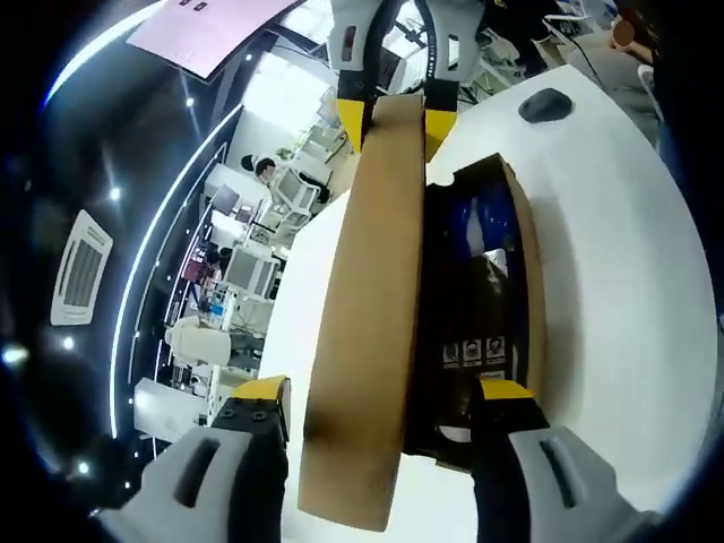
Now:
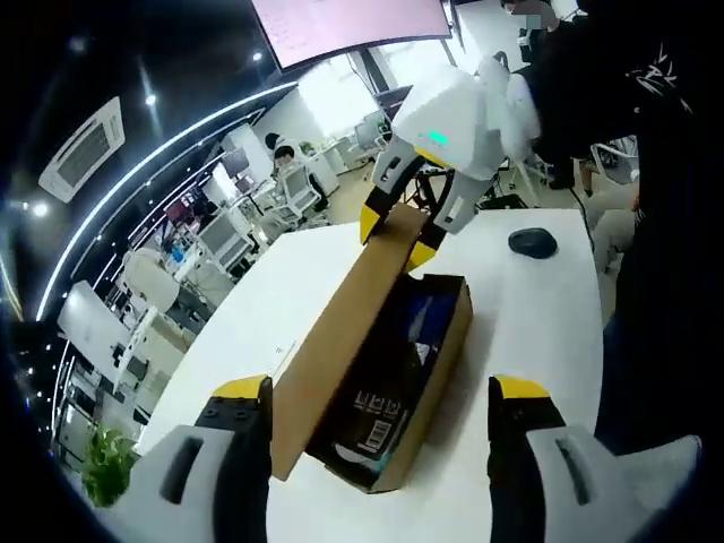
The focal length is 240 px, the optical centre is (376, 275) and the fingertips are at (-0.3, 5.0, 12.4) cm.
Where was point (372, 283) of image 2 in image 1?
[398, 179]
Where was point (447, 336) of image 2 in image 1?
[520, 222]
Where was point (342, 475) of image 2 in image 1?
[457, 466]
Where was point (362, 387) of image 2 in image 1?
[445, 340]
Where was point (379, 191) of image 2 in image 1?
[349, 73]
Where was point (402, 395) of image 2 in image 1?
[499, 327]
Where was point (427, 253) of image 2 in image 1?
[446, 121]
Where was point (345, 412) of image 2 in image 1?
[437, 380]
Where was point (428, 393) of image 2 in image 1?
[534, 303]
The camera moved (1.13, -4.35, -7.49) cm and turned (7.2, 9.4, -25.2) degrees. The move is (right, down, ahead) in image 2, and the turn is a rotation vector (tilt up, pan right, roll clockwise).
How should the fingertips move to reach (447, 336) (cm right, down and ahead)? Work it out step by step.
Same point in image 1: (520, 222)
Lens distortion: large, but it has little effect on this depth
Corrected for the turn = (520, 222) rotated by (-7.2, -9.4, 25.2) degrees = (473, 307)
Disparity in y = 307 − 336 = -29 px
Pixels from centre = 307 − 275 = 32 px
Depth = (focal length × move down − pixels from centre × move ahead) ÷ disparity = (240 × (-4.35) − 32 × (-7.49)) ÷ (-29) = (-1044 − (-239.68)) ÷ (-29) = -804.32 ÷ (-29) = 27.7 cm
Right of the camera ≈ 8.7 cm
Down from the camera ≈ 7.4 cm
Offset = (right, down, depth) − fingertips = (8.7, 7.4, 27.7) − (-0.3, 5.0, 12.4) = (9.0, 2.4, 15.3) cm
If I closed now, would that point be between the fingertips? no
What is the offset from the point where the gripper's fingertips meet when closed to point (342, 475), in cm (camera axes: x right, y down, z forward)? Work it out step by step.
Same point in image 1: (457, 466)
Lens distortion: too large to triangulate
Estimated depth ≈ 18.3 cm
Right of the camera ≈ -3.5 cm
Down from the camera ≈ 20.9 cm
Offset = (right, down, depth) − fingertips = (-3.5, 20.9, 18.3) − (-0.3, 5.0, 12.4) = (-3.2, 15.9, 5.9) cm
If I closed now, would that point be between the fingertips? no
